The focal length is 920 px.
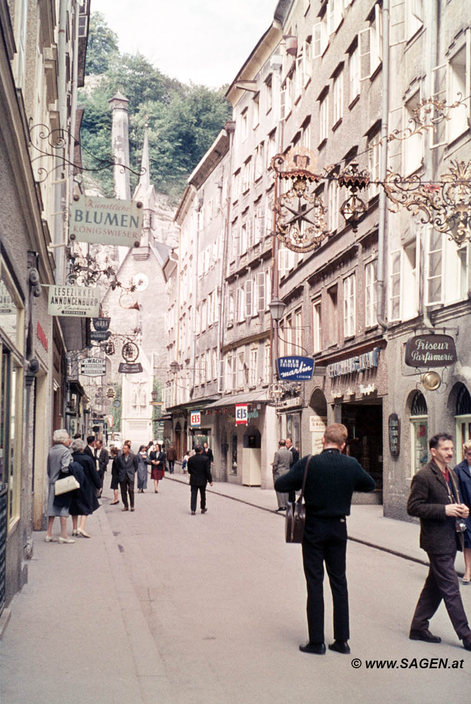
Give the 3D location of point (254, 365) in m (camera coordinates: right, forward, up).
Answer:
(0.85, 40.62, -0.58)

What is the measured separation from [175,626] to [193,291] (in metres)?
49.0

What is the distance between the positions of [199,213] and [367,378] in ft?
111

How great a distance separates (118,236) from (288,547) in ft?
20.1

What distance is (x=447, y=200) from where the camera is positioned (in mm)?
12688

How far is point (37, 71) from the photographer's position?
12961mm

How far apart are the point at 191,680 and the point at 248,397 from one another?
1265 inches

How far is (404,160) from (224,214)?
27490 millimetres

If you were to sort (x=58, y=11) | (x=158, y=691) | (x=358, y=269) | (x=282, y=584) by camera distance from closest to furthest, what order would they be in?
1. (x=158, y=691)
2. (x=282, y=584)
3. (x=58, y=11)
4. (x=358, y=269)

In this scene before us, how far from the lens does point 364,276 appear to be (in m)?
23.9

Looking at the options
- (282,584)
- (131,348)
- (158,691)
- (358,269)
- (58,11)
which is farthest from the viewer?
(131,348)

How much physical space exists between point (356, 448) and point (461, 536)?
63.0 ft

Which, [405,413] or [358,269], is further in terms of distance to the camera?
[358,269]

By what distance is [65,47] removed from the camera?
19578 millimetres

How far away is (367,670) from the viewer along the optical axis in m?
6.65

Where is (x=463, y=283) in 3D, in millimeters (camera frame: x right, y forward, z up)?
(4308, 17453, 1296)

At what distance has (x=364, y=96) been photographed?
24734mm

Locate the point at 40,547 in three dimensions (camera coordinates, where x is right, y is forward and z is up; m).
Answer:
(-3.08, 14.55, -3.09)

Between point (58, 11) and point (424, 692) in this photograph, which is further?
point (58, 11)

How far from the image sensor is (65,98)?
20109mm

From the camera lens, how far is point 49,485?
1565 centimetres

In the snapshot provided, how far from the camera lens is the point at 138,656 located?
23.1 feet

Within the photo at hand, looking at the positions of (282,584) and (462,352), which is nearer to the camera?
(282,584)
